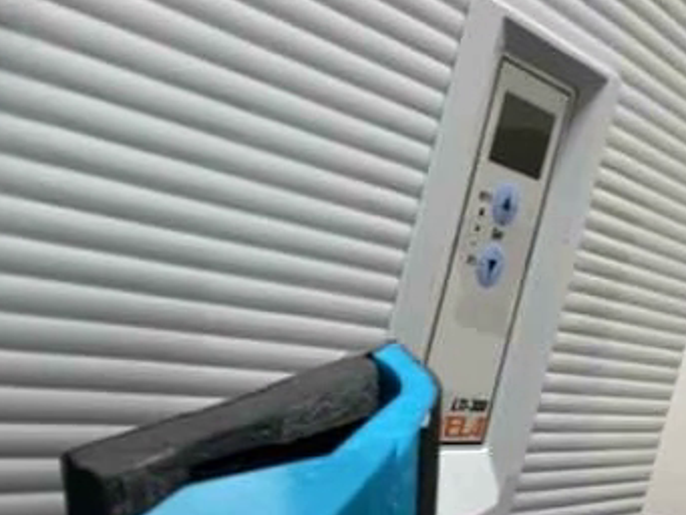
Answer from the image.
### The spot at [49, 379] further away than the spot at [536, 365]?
no

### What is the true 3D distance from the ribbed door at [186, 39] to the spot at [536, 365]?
approximately 160 millimetres

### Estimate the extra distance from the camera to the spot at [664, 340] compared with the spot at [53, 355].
approximately 159 millimetres

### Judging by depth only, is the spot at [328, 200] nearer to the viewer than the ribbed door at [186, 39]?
no

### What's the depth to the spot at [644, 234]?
approximately 320 millimetres

